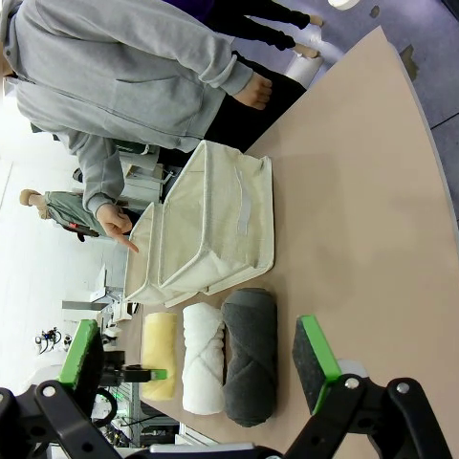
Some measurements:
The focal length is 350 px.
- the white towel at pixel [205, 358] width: 0.074 metres
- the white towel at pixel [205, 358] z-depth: 0.618 metres
